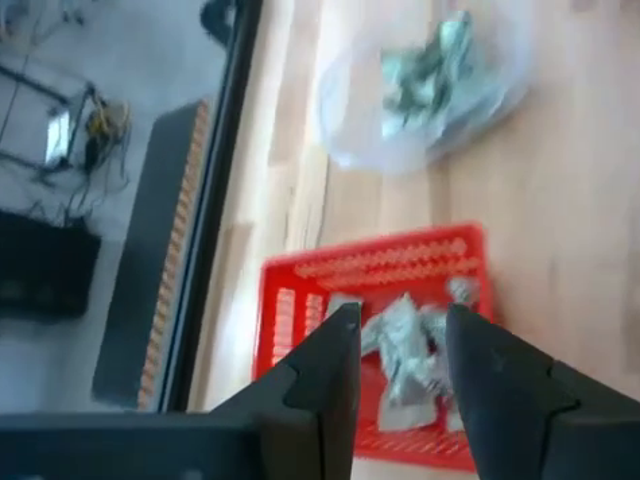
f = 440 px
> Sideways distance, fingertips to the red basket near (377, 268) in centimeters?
0.3 to the left
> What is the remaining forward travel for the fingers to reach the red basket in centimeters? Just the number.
15.5
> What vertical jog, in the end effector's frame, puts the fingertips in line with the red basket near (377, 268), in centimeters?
5.0 down
